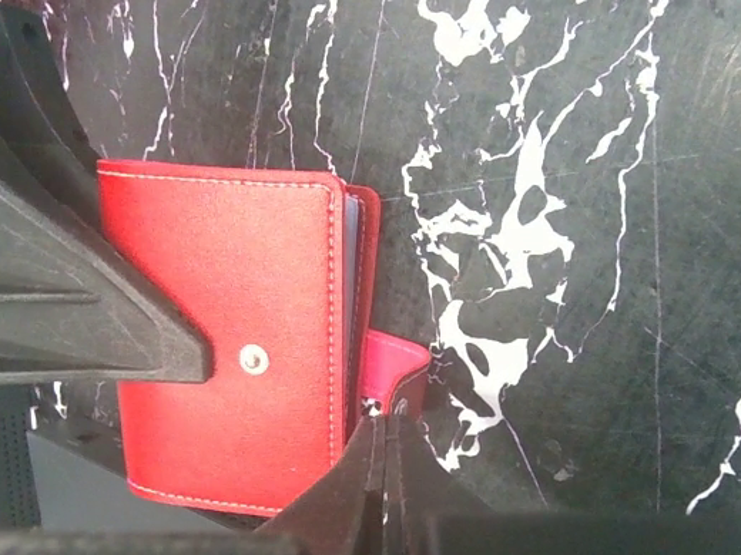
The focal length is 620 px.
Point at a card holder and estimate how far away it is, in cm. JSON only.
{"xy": [228, 234], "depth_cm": 16.0}
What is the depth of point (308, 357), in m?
0.17
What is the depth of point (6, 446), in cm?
32.3
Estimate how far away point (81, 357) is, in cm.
17.1
